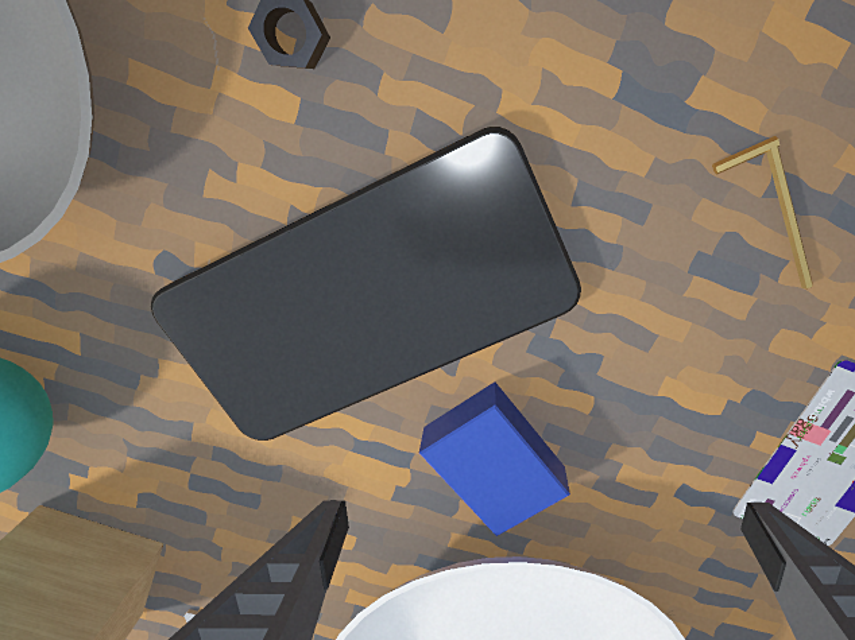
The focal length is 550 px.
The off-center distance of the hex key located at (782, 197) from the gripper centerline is 9.0 cm right.
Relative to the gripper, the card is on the right.
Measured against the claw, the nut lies left.
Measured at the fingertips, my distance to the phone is 11.4 cm.
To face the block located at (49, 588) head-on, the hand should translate 18.8 cm left and 10.0 cm down.
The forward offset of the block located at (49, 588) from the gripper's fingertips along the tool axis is 6.7 cm.
